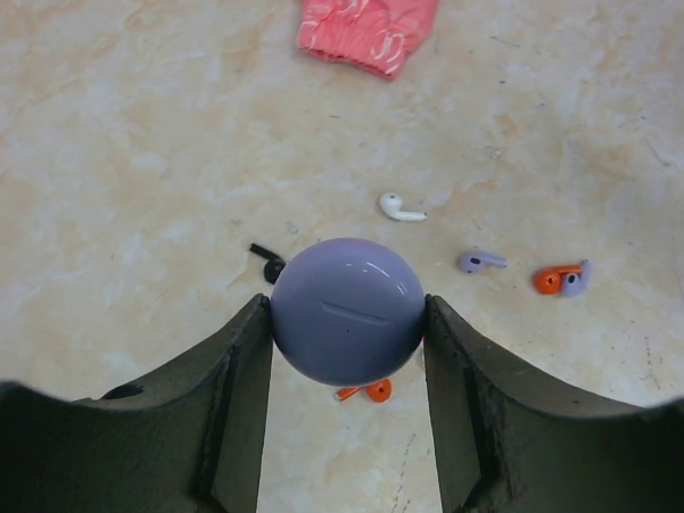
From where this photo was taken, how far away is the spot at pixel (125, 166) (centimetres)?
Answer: Approximately 30.9 cm.
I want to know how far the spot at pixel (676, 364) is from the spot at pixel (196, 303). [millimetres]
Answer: Approximately 307 mm.
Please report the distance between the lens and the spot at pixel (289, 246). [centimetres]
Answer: Approximately 29.5 cm.
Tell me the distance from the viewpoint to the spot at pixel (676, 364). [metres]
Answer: Approximately 0.277 m.
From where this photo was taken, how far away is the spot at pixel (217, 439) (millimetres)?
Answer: Approximately 85 mm.
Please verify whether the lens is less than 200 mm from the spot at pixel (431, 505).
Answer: No.
